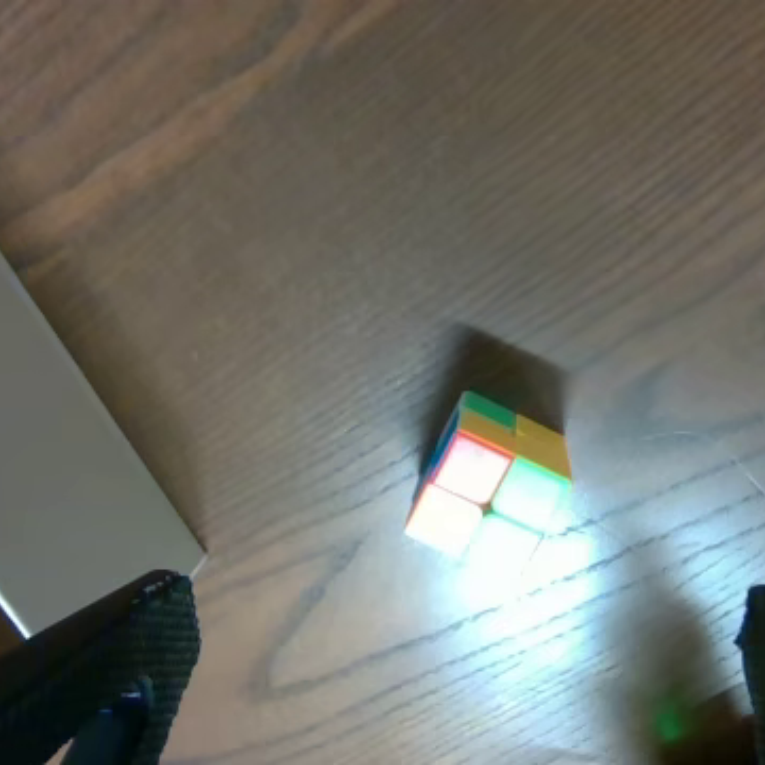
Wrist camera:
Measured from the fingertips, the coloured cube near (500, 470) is 17 centimeters away.
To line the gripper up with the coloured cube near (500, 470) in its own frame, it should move 1 centimeter right and 7 centimeters down.
